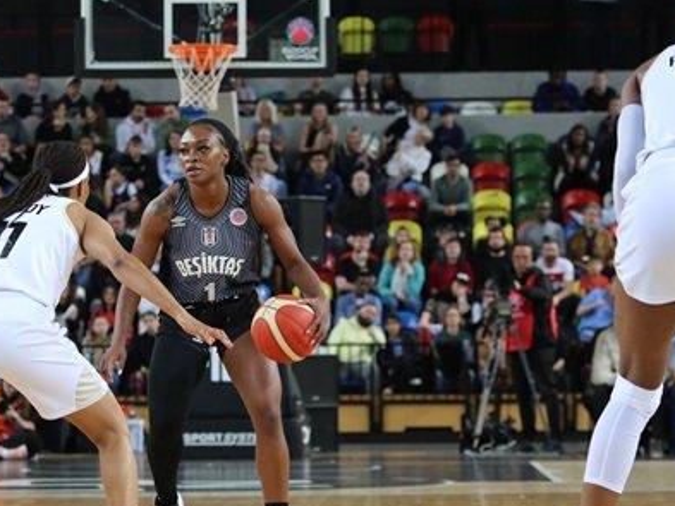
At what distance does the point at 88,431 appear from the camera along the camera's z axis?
700cm

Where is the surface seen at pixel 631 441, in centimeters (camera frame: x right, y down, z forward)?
(93, 60, 592)

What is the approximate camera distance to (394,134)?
24276 mm

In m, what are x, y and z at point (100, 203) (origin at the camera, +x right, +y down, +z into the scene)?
(-2.77, -0.58, 21.65)

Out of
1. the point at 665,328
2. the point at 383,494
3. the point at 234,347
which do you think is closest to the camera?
the point at 665,328

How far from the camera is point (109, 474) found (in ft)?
22.7

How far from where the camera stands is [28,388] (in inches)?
269

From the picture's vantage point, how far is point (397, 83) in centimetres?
2565

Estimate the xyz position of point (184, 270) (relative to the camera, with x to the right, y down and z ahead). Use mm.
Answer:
(-683, 76, 8288)

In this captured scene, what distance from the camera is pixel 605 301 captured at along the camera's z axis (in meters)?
19.7

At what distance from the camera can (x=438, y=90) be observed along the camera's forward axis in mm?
26981

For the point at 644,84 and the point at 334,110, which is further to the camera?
the point at 334,110

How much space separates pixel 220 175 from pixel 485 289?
11.9 metres

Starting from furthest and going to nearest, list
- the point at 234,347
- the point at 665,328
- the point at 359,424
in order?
1. the point at 359,424
2. the point at 234,347
3. the point at 665,328

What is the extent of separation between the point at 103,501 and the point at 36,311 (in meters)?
4.96

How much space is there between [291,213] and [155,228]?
702 cm

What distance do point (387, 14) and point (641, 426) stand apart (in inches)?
953

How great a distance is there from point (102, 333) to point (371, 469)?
5.01 metres

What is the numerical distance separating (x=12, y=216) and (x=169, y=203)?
56.5 inches

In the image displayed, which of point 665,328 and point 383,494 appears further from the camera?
point 383,494

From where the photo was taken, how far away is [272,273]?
1929 cm

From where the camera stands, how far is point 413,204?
22964 mm

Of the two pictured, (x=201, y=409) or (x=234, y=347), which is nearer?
(x=234, y=347)
